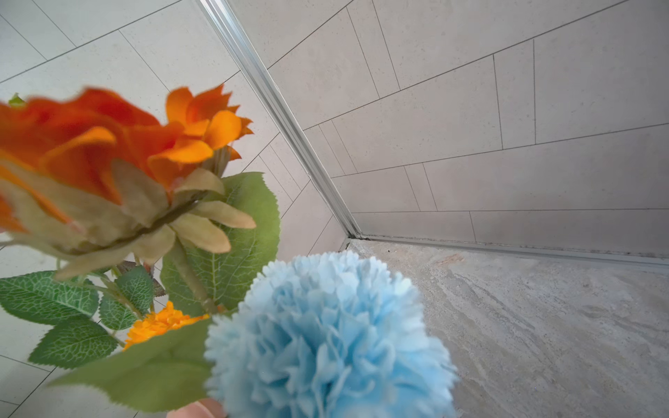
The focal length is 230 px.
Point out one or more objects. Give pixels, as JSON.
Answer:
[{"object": "pale blue carnation", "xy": [326, 343]}]

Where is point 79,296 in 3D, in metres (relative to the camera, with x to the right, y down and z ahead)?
(-0.155, 0.047, 0.147)

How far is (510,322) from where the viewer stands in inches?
13.74

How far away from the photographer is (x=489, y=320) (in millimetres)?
365

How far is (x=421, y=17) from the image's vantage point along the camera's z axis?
29.5 cm

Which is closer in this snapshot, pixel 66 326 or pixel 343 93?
pixel 66 326

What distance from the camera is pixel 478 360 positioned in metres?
0.339

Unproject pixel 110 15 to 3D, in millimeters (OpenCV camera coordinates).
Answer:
(-303, -264, 329)

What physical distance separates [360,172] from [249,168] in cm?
24.3

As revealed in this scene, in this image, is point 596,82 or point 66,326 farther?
point 596,82

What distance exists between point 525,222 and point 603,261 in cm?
10.4

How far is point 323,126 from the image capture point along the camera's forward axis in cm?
49.8

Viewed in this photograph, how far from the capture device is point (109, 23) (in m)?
0.328

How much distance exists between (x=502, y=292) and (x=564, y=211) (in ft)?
0.504

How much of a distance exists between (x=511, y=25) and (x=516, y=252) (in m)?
0.328

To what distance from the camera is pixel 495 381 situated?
31.5 centimetres

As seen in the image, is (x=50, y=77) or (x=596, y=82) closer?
(x=596, y=82)

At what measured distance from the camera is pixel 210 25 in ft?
1.370
